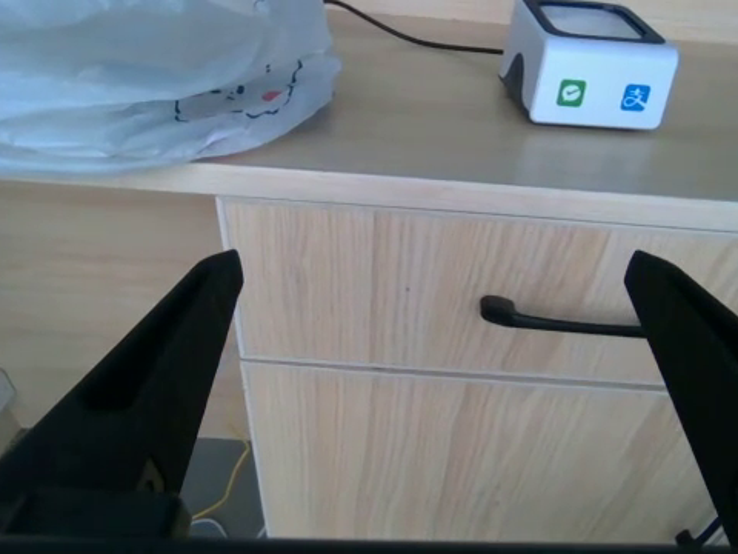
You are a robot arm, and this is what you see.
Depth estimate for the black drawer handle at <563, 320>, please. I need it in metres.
Looks like 0.303 m.
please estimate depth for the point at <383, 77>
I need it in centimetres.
I'd estimate 40.8 cm.
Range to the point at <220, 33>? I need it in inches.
It's about 8.7 in away.
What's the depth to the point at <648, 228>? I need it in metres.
Close to 0.272 m.
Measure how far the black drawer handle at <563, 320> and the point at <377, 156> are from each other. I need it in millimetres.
I'd say 152 mm.
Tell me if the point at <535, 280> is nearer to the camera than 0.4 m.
yes
